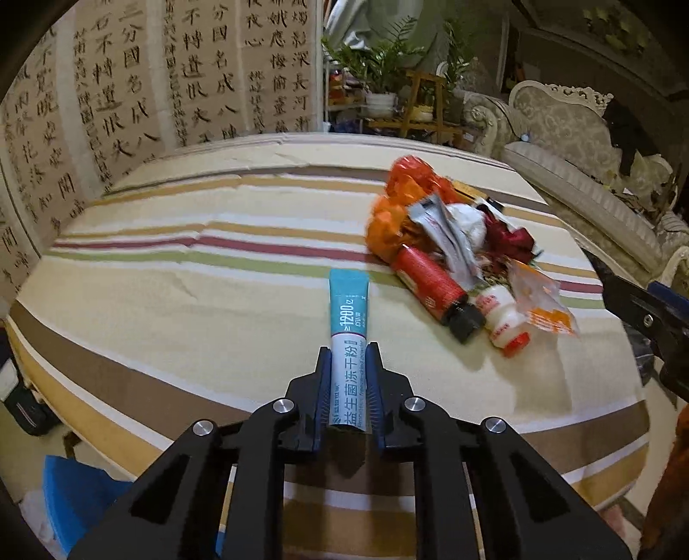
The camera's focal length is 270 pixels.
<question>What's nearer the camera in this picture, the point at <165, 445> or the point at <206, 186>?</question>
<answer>point at <165, 445></answer>
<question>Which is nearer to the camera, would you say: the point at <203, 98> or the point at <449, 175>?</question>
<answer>point at <449, 175></answer>
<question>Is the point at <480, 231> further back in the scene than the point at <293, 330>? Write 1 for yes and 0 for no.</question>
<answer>1</answer>
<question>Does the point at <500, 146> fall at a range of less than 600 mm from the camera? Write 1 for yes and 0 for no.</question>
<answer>0</answer>
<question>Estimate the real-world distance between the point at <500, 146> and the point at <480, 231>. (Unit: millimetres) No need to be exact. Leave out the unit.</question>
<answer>1628</answer>
